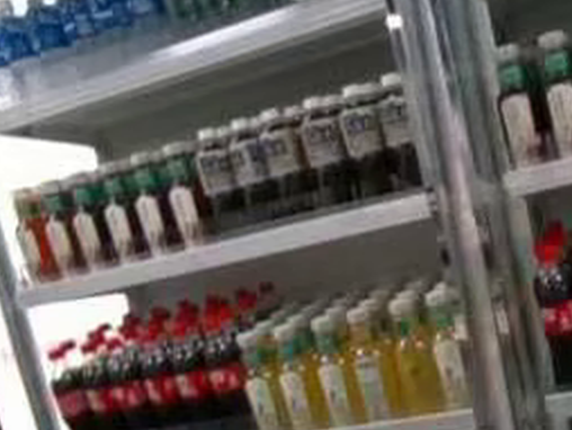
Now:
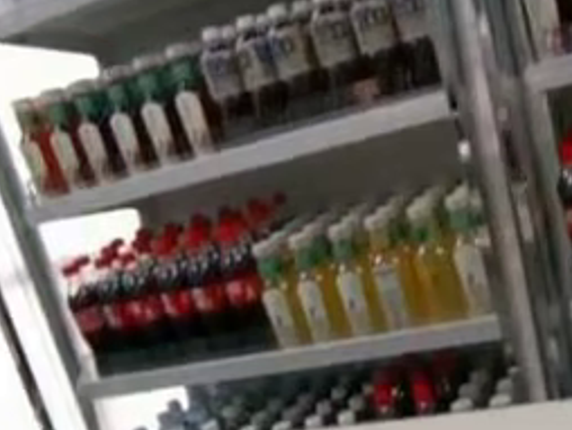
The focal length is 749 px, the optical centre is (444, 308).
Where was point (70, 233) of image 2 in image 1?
[59, 318]
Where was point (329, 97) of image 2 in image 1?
[318, 196]
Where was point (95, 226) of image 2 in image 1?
[84, 312]
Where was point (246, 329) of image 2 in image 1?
[228, 417]
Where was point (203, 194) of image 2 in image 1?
[191, 284]
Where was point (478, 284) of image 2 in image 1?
[456, 378]
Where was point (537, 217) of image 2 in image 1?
[513, 313]
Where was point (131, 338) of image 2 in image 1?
[113, 423]
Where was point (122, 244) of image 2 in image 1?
[109, 329]
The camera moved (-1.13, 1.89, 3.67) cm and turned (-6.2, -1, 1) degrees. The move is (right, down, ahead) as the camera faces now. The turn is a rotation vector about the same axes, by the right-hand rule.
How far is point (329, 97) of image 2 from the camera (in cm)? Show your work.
Match in image 1: (318, 196)
Lens distortion: small
Corrected for the turn = (318, 196) rotated by (6.2, 1, -1) degrees = (326, 114)
Parallax in y = 114 - 97 = 17 px
Pixels from centre = 114 - 308 = -194 px
Depth = (focal length * move down - pixels from centre * move ahead) / parallax = (749 * 1.89 - (-194) * 3.67) / 17 = (1415.61 - (-711.98)) / 17 = 2127.59 / 17 = 125.2 cm
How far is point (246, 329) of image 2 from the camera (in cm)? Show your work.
Match in image 1: (228, 417)
Lens distortion: small
Corrected for the turn = (228, 417) rotated by (6.2, 1, -1) degrees = (245, 338)
Parallax in y = 338 - 329 = 9 px, too small to triangulate
Estimated depth ~ 136.5 cm
